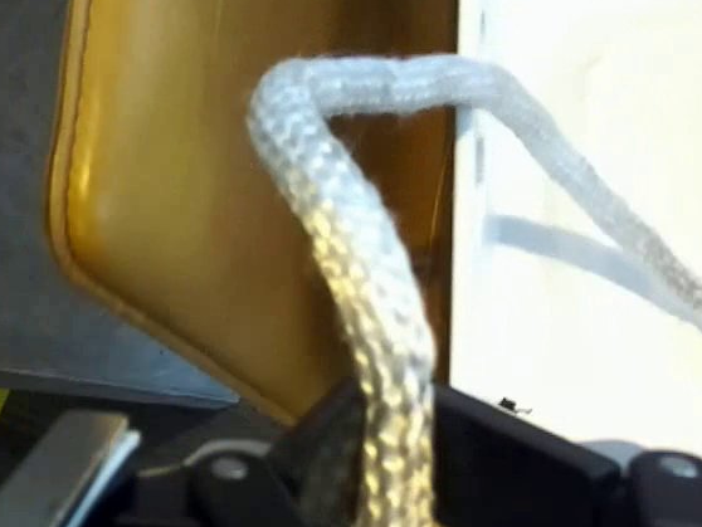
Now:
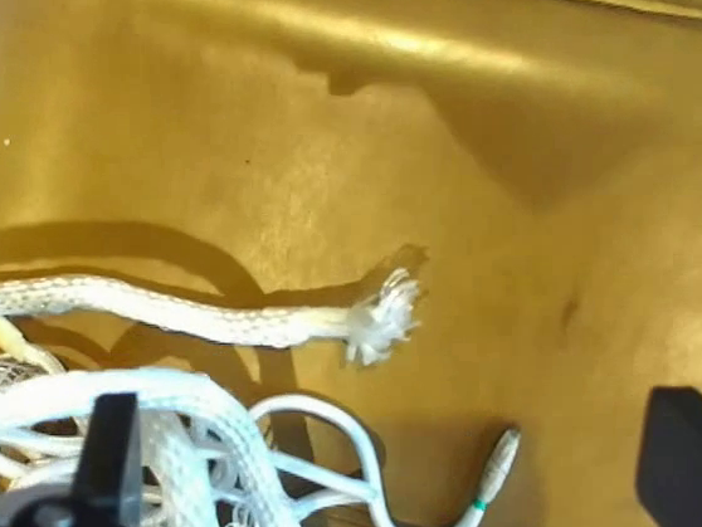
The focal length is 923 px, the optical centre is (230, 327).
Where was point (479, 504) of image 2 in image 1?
out of view
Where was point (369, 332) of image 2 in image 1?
out of view
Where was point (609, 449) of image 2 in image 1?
out of view
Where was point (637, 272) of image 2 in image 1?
out of view
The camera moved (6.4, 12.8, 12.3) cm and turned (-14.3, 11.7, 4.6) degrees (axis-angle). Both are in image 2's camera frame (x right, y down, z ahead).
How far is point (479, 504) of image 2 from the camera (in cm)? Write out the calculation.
In image 1: out of view, so can't triangulate
Depth: about 37.0 cm
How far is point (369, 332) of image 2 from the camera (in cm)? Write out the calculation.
In image 1: out of view, so can't triangulate
Depth: about 36.3 cm
